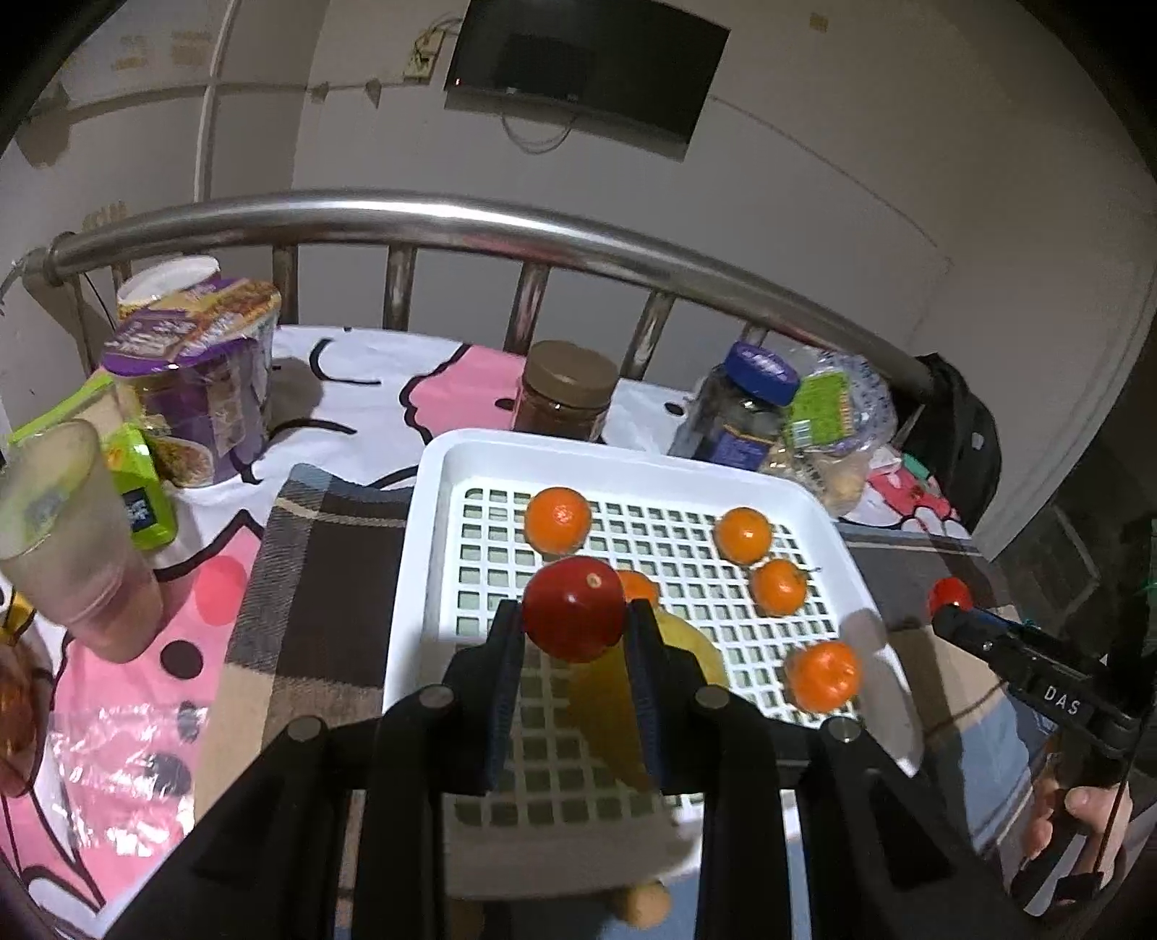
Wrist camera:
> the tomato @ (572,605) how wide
Measured across, the tomato @ (572,605) comes to 2.8cm.
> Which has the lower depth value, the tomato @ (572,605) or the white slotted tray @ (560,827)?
Between the tomato @ (572,605) and the white slotted tray @ (560,827), the one more in the foreground is the tomato.
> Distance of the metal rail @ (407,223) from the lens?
The metal rail @ (407,223) sits 35.2cm from the camera.
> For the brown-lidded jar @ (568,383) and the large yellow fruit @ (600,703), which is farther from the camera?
Between the brown-lidded jar @ (568,383) and the large yellow fruit @ (600,703), the greater distance from the camera belongs to the brown-lidded jar.
